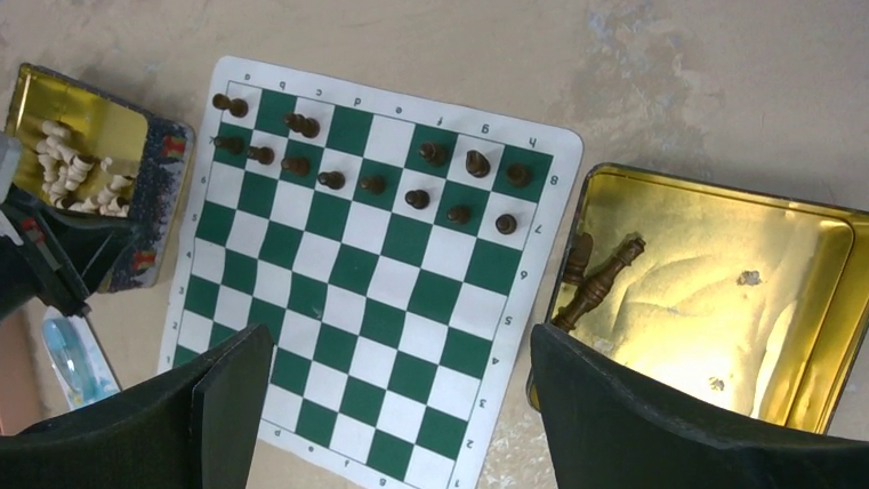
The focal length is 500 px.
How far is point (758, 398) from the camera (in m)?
0.34
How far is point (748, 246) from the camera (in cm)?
33.1
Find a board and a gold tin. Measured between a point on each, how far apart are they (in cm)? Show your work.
Board: pixel (387, 290), depth ~ 41.7 cm
Gold tin: pixel (733, 313), depth ~ 33.7 cm
Gap in the image plane ~ 24.0 cm
Depth gap = 41.7 - 33.7 = 8.0 cm
Straight-line distance = sqrt(gap in the image plane**2 + depth gap**2) = sqrt(24.0**2 + 8.0**2) = 25.3 cm
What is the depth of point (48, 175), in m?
0.51
